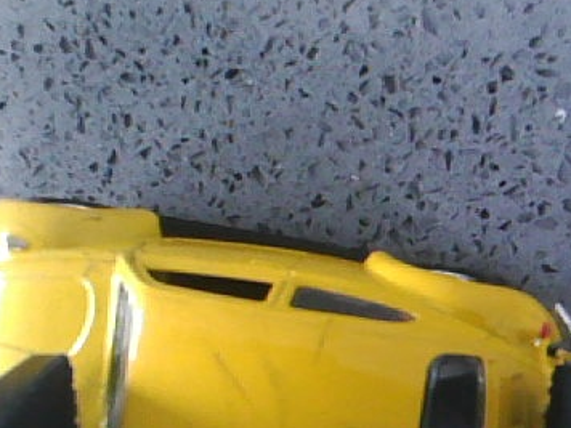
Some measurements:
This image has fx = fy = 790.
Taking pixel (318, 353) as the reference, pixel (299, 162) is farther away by 4.0 centimeters.
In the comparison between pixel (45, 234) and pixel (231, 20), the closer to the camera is pixel (45, 234).
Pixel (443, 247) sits 14.4 centimeters from the camera.
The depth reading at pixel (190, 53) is 15.3 centimeters.
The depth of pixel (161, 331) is 11.1 centimeters.
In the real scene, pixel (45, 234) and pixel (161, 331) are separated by 2.8 centimeters, point to point.
